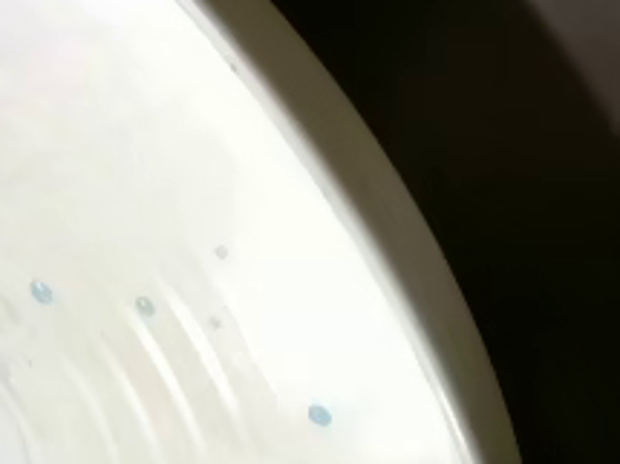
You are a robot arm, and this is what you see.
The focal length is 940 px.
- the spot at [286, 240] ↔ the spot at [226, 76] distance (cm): 1.6
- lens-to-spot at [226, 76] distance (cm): 8.9
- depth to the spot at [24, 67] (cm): 10.2
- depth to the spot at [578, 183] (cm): 8.0
